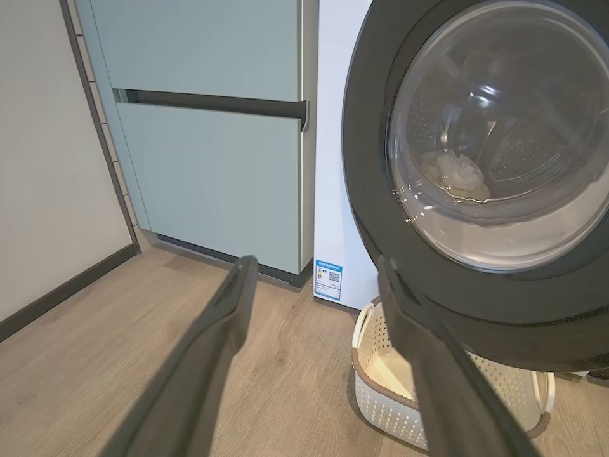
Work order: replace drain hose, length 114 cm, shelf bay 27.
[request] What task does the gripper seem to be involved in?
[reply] Doing the laundry
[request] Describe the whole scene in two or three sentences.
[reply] A two-fingered gripper is held in front of a white front-loading washing machine with a large dark ring around its round door, and something pale is inside the drum. A white perforated basket with a tan rim sits on the wood-look floor below. To the left are pale blue-green cabinet drawers and a plain light-coloured surface.
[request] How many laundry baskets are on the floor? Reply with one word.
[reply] One
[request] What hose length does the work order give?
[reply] The work order gives a hose length of 114 cm.
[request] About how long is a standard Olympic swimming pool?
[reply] 50 metres
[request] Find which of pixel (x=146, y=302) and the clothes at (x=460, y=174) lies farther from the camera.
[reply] pixel (x=146, y=302)
